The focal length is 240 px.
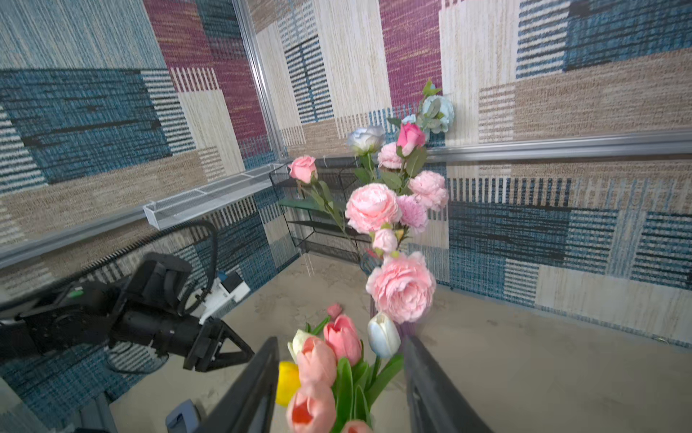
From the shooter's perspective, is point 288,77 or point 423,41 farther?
point 288,77

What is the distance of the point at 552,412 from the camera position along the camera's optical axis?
0.42 m

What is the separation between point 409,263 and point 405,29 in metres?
0.54

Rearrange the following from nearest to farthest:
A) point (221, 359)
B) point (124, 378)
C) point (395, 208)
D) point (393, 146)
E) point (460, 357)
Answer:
point (395, 208)
point (221, 359)
point (393, 146)
point (460, 357)
point (124, 378)

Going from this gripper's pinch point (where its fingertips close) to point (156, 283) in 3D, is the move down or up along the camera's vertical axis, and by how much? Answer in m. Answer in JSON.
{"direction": "down", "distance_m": 0.048}

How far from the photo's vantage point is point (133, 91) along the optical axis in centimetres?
63.6

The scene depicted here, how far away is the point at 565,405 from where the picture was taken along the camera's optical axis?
0.43m

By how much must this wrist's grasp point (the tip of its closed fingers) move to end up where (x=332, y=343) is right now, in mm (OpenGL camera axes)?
(-10, -62, -134)

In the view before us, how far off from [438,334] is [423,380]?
2.032 feet

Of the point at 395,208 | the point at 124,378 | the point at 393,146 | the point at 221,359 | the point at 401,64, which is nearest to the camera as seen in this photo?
the point at 395,208

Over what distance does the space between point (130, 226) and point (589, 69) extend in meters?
1.06

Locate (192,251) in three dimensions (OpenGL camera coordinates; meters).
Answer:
(-0.485, -0.112, -0.788)

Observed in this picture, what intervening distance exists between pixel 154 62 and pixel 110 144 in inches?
9.49

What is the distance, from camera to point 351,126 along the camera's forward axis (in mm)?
756

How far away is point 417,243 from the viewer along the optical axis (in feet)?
2.56

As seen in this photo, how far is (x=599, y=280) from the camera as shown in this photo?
536 millimetres

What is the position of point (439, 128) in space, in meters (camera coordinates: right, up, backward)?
(0.221, 0.183, -0.554)

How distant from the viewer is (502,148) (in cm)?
51.6

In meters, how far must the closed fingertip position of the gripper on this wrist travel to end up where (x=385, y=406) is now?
0.50

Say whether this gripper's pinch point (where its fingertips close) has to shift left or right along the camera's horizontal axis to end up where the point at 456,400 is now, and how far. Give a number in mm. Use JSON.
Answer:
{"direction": "right", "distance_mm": 30}

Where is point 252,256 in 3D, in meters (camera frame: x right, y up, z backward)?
(-0.351, -0.153, -0.953)

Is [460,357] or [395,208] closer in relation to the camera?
[395,208]

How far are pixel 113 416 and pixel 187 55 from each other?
0.91 meters

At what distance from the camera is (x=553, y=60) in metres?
0.44

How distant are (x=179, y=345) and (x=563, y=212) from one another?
30.80 inches

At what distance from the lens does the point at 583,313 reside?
0.58m
